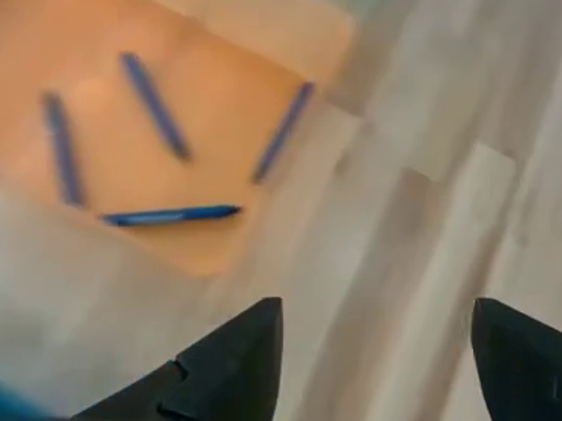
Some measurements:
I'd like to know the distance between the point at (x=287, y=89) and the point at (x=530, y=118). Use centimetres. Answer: That's roughly 19.7cm.
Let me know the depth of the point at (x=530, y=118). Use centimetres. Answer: Around 38.3cm.
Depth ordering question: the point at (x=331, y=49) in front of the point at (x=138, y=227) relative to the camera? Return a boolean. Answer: False
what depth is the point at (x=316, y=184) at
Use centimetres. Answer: Roughly 34.5cm from the viewpoint.
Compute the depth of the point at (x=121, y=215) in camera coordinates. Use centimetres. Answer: Depth: 32.4cm.
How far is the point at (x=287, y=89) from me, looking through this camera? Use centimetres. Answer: Depth: 36.9cm.
